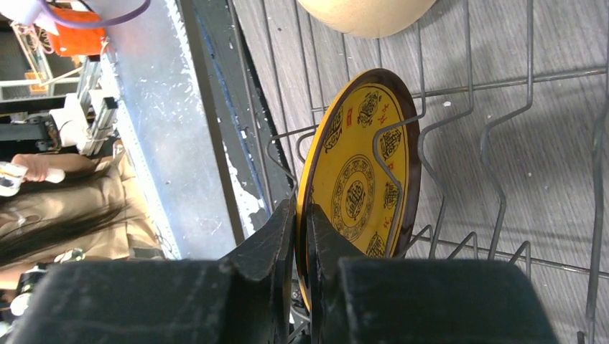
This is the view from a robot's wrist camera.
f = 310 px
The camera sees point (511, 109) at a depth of 19.7 cm.
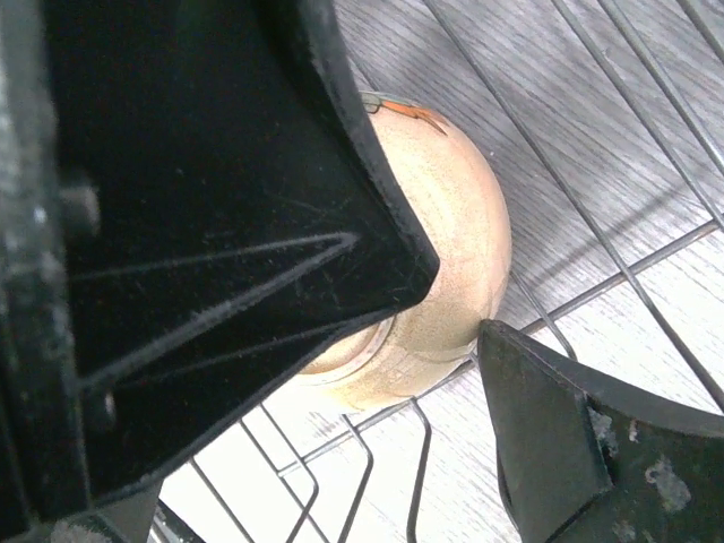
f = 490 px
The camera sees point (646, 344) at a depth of 19.3 cm.
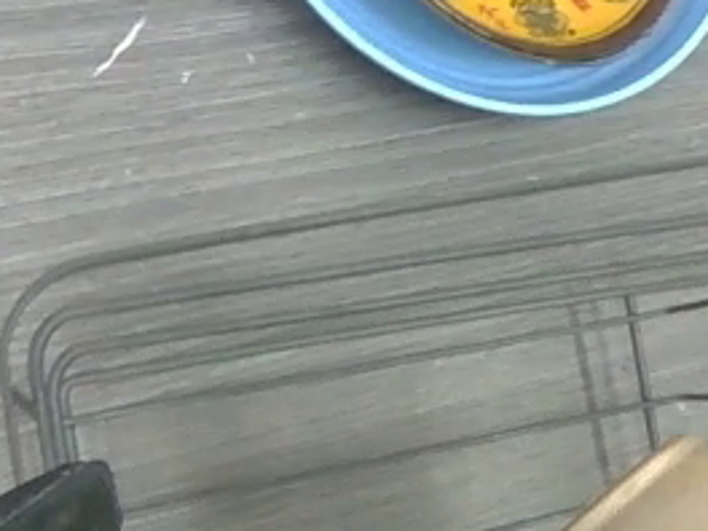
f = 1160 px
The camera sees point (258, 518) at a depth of 37.4 cm.
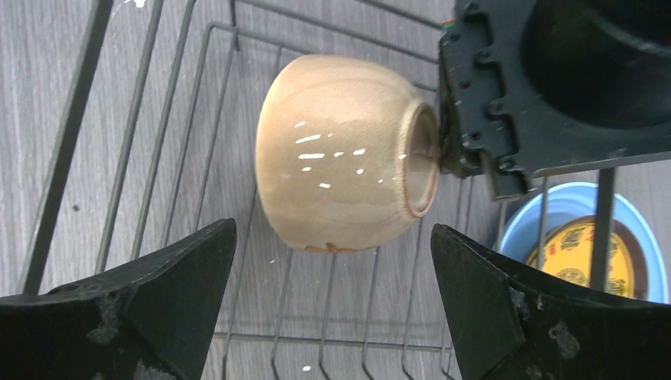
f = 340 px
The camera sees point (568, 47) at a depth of 8.8 cm.
